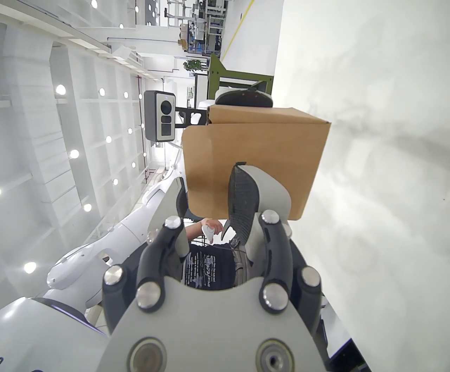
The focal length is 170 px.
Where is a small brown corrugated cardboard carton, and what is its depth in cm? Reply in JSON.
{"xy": [283, 142], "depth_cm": 12.1}
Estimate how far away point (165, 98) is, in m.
0.219
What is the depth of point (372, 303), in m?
0.198
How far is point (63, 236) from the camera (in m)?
3.849
